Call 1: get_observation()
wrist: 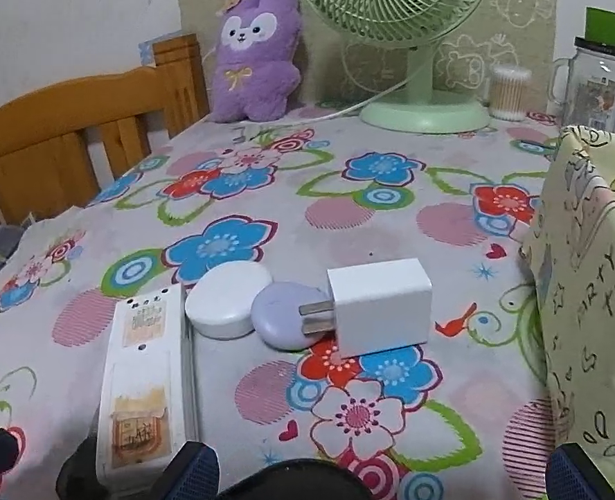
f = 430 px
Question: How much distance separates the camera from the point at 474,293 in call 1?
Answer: 0.230 meters

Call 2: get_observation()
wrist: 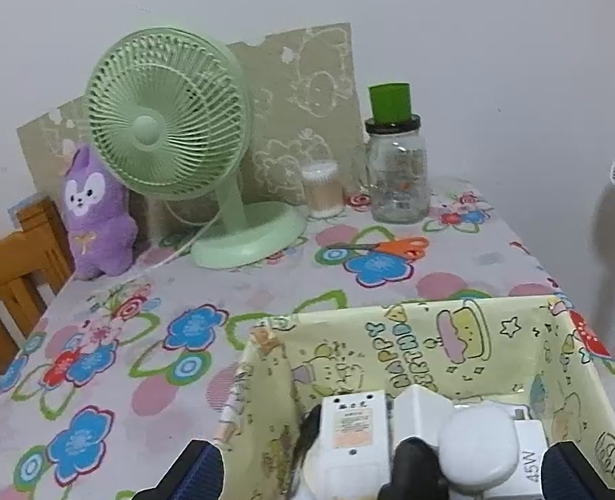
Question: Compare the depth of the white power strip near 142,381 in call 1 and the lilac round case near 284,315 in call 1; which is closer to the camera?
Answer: The white power strip

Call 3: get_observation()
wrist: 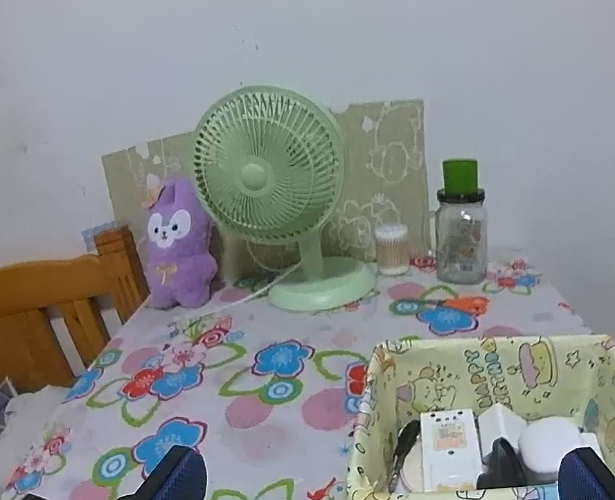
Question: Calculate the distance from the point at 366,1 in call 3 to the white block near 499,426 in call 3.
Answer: 0.662 meters

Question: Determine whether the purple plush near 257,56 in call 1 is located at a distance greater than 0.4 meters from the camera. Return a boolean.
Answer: True

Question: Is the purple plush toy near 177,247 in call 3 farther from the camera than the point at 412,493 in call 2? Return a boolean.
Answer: True

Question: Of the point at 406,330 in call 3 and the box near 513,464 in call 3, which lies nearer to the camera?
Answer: The box near 513,464 in call 3

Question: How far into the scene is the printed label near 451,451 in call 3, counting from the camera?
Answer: 0.271 meters

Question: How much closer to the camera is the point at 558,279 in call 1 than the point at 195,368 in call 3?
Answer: 0.360 meters

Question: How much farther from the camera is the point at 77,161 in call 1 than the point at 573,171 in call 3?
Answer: 0.133 meters

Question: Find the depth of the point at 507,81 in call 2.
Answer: 0.600 meters

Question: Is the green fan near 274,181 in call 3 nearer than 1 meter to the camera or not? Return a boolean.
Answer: True

